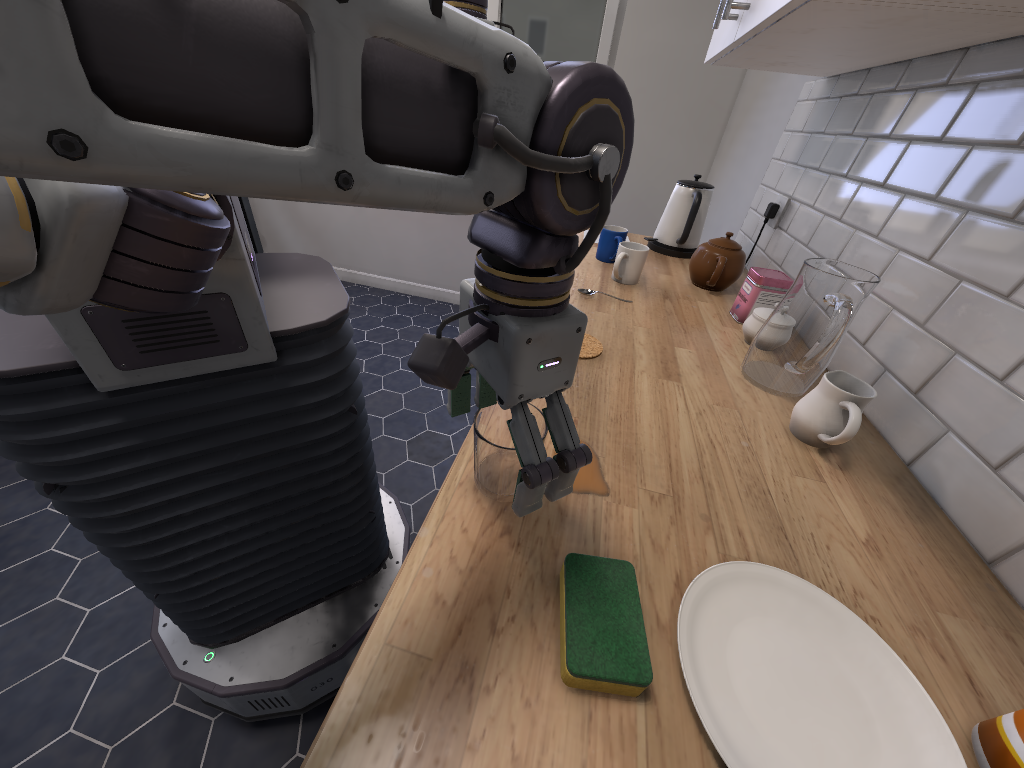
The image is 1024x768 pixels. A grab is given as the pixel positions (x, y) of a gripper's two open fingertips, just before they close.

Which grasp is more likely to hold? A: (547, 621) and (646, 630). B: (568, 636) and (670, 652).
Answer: A

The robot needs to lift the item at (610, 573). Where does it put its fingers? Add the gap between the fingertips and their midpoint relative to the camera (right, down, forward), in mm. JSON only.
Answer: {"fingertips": [[546, 623], [650, 653]], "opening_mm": 88, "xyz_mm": [73, 215, 316]}

